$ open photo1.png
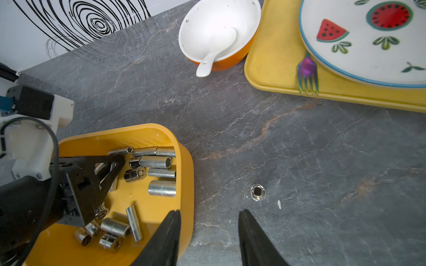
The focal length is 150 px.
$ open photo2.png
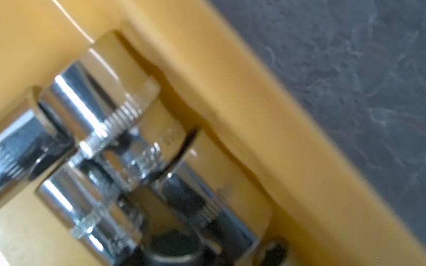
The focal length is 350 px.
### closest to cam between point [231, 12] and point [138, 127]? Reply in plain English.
Point [138, 127].

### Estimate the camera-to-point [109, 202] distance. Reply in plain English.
It's roughly 8.5 cm from the lens.

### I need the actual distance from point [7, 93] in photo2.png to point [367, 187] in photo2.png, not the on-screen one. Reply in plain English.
roughly 10.5 cm

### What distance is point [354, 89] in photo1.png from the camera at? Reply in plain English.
About 17.6 cm from the camera.

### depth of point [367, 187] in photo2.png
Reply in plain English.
I'd say 11.2 cm.

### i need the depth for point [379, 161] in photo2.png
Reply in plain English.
11.0 cm, roughly.

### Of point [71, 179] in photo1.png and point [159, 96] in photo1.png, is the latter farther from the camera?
Yes.

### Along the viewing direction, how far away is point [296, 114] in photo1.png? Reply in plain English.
Maybe 19.4 cm.

